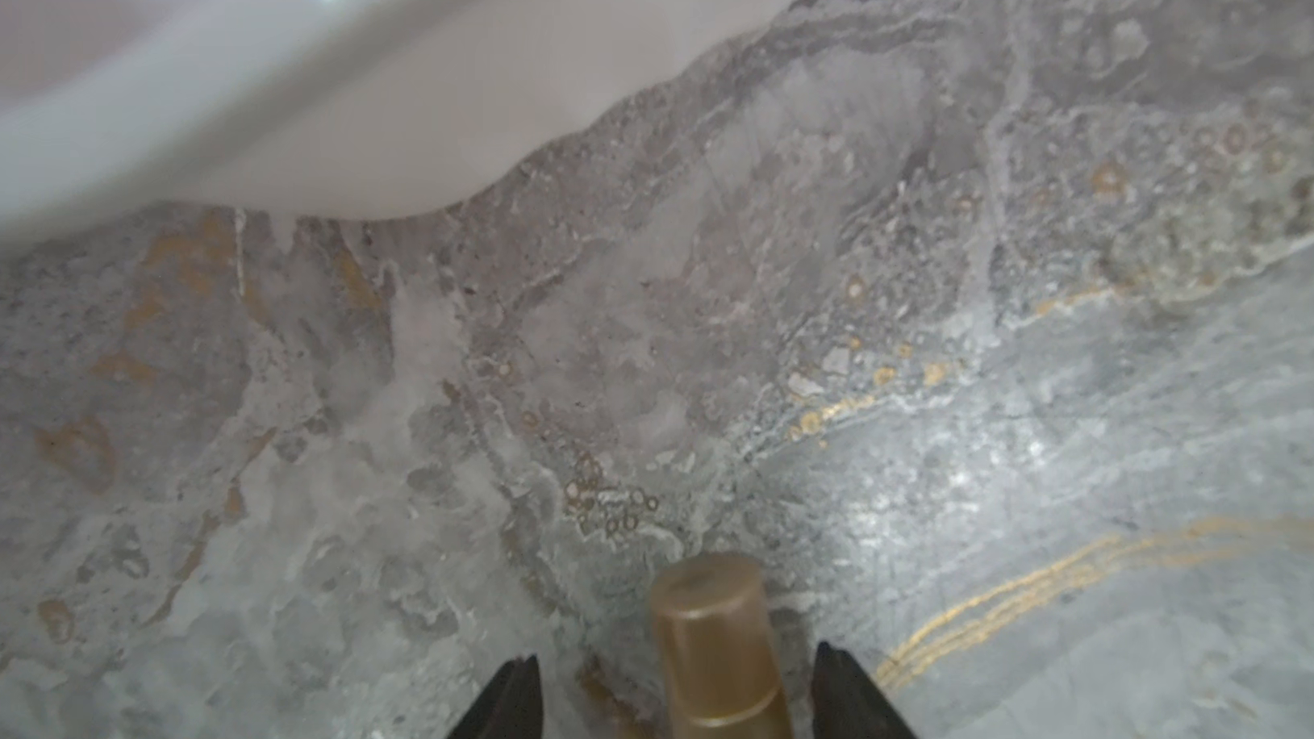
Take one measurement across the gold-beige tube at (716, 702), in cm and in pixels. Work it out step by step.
Physical size: about 1.9 cm
Opposite edges: (669, 711), (783, 691)
Apparent size = sqrt((783 - 669)^2 + (711 - 691)^2) = 116 px
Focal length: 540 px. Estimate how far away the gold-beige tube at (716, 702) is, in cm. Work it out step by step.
Depth = focal length * physical size / apparent size = 540 * 1.9 / 116 = 8.8 cm
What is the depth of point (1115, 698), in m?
0.098
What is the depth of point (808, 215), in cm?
9.2
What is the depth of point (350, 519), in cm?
10.1
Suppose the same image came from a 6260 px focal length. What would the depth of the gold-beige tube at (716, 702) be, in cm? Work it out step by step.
Depth = focal length * physical size / apparent size = 6260 * 1.9 / 116 = 102.5 cm
